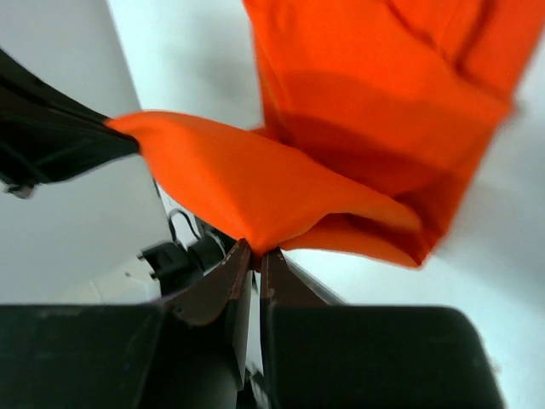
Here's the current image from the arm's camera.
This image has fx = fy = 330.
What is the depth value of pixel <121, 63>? 26.1 in
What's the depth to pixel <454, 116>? 8.0 in
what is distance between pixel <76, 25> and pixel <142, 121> 20.0 in
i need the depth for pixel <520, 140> 7.3 in
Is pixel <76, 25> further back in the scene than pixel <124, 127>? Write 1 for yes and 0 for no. 1
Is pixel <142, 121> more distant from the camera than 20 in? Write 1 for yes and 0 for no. 0
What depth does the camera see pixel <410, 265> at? 10.2 in
